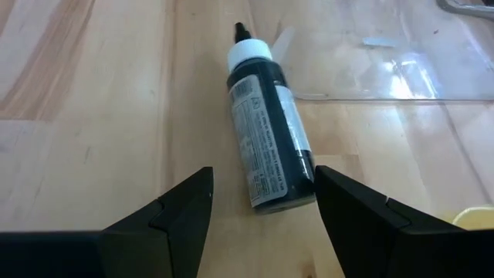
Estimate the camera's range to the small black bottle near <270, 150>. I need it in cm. About 11.1 cm.
